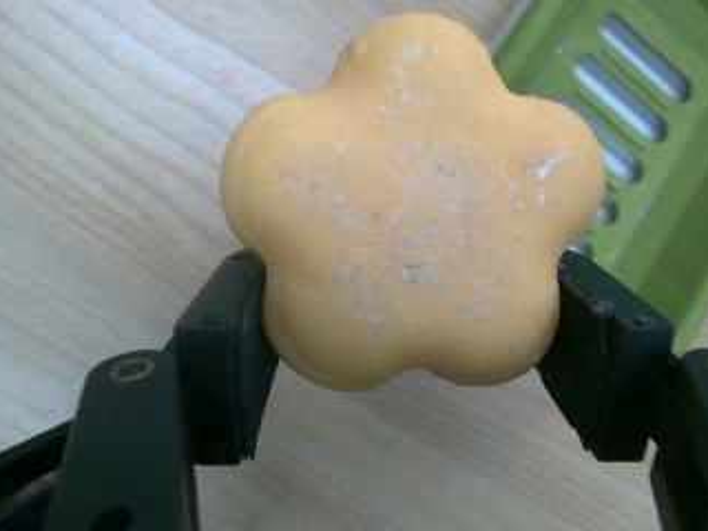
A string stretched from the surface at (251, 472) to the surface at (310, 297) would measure 10.2cm.
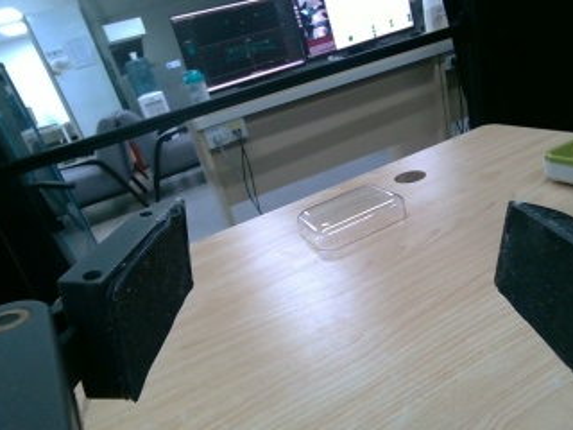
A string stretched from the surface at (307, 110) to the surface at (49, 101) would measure 324.2cm.
